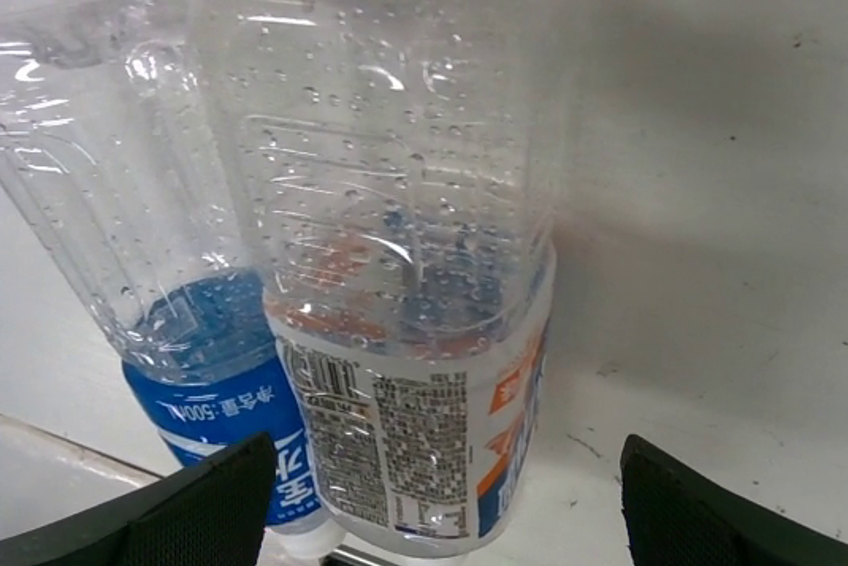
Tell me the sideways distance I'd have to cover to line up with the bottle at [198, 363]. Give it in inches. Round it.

Left: 3 inches

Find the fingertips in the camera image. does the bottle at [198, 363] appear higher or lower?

Higher

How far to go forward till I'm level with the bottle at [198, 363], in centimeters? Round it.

3 centimeters

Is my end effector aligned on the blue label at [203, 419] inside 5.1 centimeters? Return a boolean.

False

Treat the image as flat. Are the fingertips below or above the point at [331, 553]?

Above

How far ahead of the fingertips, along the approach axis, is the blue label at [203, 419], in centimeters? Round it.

2 centimeters

